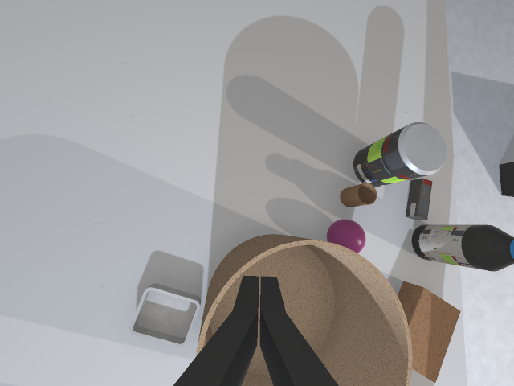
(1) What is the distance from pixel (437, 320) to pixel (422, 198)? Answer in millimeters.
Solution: 191
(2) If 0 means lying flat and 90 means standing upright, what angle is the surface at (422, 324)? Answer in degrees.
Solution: 0
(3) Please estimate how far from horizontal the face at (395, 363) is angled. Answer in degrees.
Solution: 90
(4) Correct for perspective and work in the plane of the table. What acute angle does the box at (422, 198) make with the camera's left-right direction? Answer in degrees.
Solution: 75
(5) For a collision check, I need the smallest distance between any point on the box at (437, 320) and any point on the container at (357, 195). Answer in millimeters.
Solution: 154
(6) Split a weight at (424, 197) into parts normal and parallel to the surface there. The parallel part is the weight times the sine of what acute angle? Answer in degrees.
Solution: 1
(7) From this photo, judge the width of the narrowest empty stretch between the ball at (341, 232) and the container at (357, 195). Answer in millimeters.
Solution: 26
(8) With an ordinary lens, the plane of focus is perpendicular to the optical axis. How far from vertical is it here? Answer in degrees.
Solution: 78
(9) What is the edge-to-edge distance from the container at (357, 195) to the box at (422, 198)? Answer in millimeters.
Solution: 97
